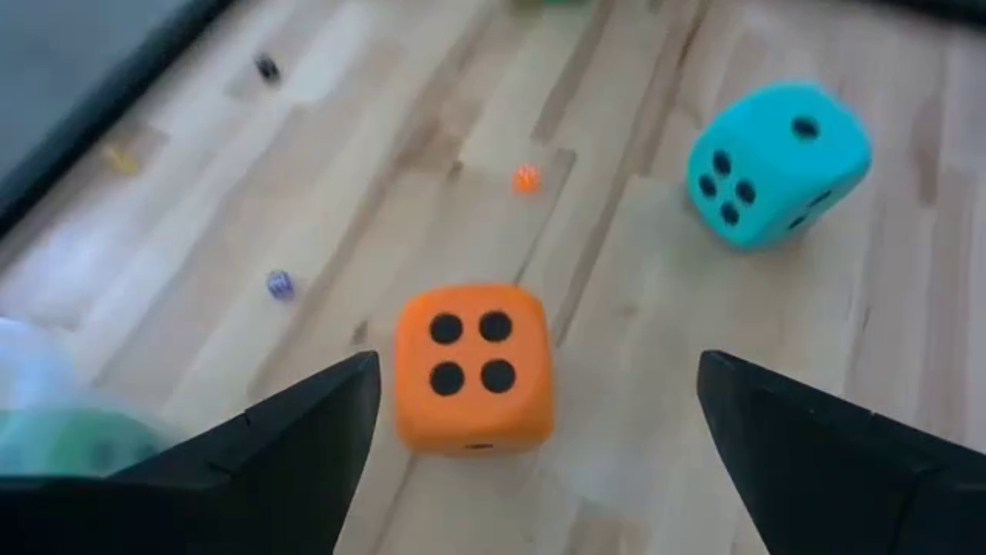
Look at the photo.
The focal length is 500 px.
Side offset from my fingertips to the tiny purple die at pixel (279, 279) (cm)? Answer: left 15.8cm
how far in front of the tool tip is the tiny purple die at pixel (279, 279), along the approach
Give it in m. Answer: 0.220m
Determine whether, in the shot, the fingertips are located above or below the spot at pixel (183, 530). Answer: above
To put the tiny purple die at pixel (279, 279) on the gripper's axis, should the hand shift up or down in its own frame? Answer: down
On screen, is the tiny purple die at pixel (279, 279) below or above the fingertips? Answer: above
